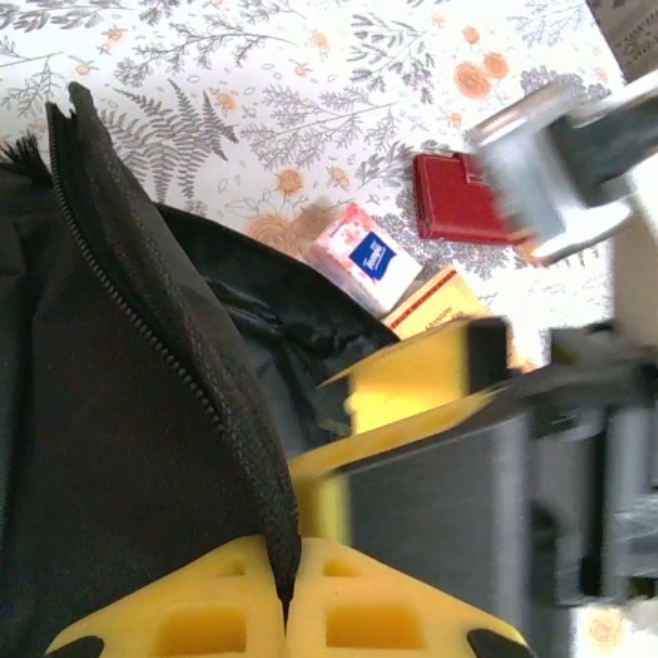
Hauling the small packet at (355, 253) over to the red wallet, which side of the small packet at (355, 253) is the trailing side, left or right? left
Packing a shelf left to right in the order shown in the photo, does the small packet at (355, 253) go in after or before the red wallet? before
